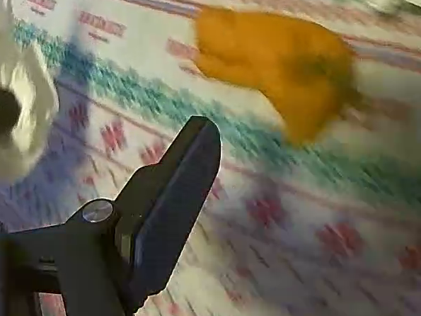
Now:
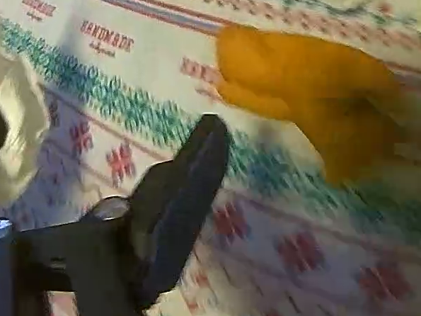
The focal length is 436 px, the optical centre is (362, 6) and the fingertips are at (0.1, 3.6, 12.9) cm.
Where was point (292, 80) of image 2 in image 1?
[259, 54]
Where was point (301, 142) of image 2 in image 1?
[266, 108]
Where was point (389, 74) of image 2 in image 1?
[344, 46]
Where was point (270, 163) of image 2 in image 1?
[241, 128]
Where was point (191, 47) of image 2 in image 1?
[176, 30]
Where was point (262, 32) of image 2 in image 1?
[236, 13]
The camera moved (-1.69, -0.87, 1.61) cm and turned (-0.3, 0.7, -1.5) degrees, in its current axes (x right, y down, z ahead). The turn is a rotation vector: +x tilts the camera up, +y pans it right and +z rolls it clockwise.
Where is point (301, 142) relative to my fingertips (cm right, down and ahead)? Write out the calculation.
Same point in image 1: (266, 108)
Lens distortion: small
Without the rotation = (266, 108) rotated by (0.3, -0.7, 1.5) degrees = (258, 103)
Parallax in x = 258 - 301 = -43 px
Pixels from centre = 258 - 362 = -104 px
Depth = (focal length * move right - pixels from centre * move ahead) / parallax = (436 * (-1.69) - (-104) * 1.61) / (-43) = (-736.84 - (-167.44)) / (-43) = -569.4 / (-43) = 13.2 cm
Right of the camera: about -1.9 cm
Down from the camera: about 4.3 cm
From the fingertips = (right, down, depth) - fingertips = (-1.9, 4.3, 13.2) - (0.1, 3.6, 12.9) = (-2.0, 0.7, 0.3) cm
Between the fingers? maybe
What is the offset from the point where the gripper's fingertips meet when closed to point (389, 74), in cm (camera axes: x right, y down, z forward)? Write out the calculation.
Same point in image 1: (344, 46)
Lens distortion: small
Without the rotation = (344, 46) rotated by (0.3, -0.7, 1.5) degrees = (338, 43)
Parallax in x = 338 - 389 = -51 px
Pixels from centre = 338 - 362 = -24 px
Depth = (focal length * move right - pixels from centre * move ahead) / parallax = (436 * (-1.69) - (-24) * 1.61) / (-51) = (-736.84 - (-38.64)) / (-51) = -698.2 / (-51) = 13.7 cm
Right of the camera = (x - centre x) * depth / focal length = (389 - 362) * 13.7 / 436 = 0.8 cm
Down from the camera = (y - centre y) * depth / focal length = (74 - 6) * 13.7 / 436 = 2.1 cm
From the fingertips = (right, down, depth) - fingertips = (0.8, 2.1, 13.7) - (0.1, 3.6, 12.9) = (0.7, -1.5, 0.8) cm
Between the fingers? maybe
